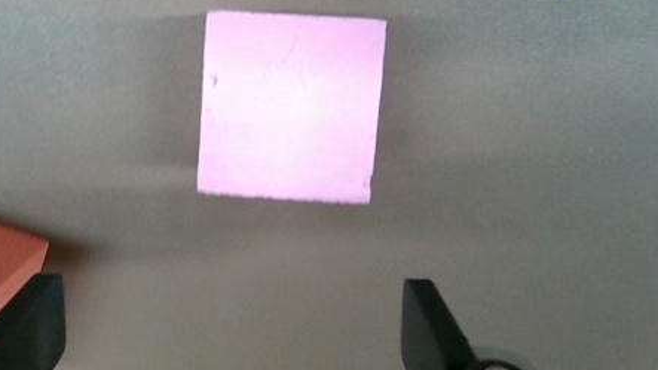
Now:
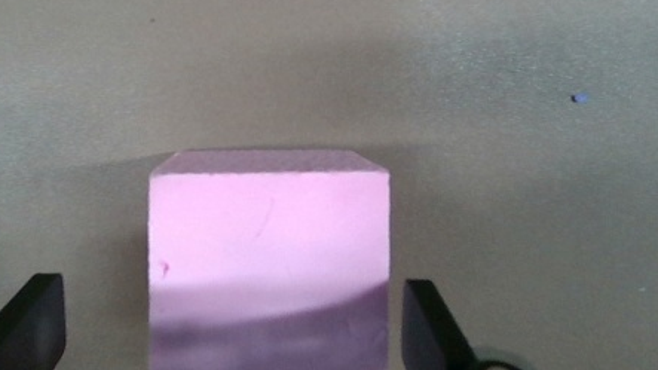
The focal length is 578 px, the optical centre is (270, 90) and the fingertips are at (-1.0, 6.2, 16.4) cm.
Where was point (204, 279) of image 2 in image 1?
[242, 90]
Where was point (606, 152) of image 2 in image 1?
[577, 36]
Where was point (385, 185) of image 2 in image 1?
[383, 30]
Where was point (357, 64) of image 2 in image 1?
out of view
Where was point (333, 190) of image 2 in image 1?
[343, 31]
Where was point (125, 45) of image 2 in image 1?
out of view
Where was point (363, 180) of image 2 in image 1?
[366, 25]
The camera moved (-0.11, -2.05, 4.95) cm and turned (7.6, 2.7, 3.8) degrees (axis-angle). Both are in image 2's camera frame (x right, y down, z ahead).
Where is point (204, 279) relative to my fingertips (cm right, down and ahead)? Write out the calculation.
Match in image 1: (242, 90)
Lens distortion: small
With the camera's turn undone = (242, 90) rotated by (-7.6, -2.7, -3.8) degrees = (217, 170)
Shift in y = 170 - 279 = -109 px
Pixels from centre = 170 - 90 = 80 px
Depth = (focal length · move down - pixels from centre · move ahead) / shift = (578 · (-2.05) - 80 · 4.95) / (-109) = (-1184.9 - 396) / (-109) = -1580.9 / (-109) = 14.5 cm
Right of the camera = (x - centre x) · depth / focal length = (204 - 270) · 14.5 / 578 = -1.7 cm
Down from the camera = (y - centre y) · depth / focal length = (279 - 90) · 14.5 / 578 = 4.7 cm
From the fingertips = (right, down, depth) - fingertips = (-1.7, 4.7, 14.5) - (-1.0, 6.2, 16.4) = (-0.7, -1.5, -1.9) cm
Between the fingers? maybe
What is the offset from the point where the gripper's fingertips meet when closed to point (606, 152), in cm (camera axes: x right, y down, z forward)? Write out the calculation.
Match in image 1: (577, 36)
Lens distortion: small
With the camera's turn undone = (577, 36) rotated by (-7.6, -2.7, -3.8) degrees = (540, 94)
Shift in x = 540 - 606 = -66 px
Pixels from centre = 540 - 270 = 270 px
Depth = (focal length · move right - pixels from centre · move ahead) / shift = (578 · (-0.11) - 270 · 4.95) / (-66) = (-63.58 - 1336.5) / (-66) = -1400.08 / (-66) = 21.2 cm
Right of the camera ≈ 12.5 cm
Down from the camera ≈ 2.3 cm
From the fingertips = (right, down, depth) - fingertips = (12.5, 2.3, 21.2) - (-1.0, 6.2, 16.4) = (13.5, -3.9, 4.8) cm
Between the fingers? no
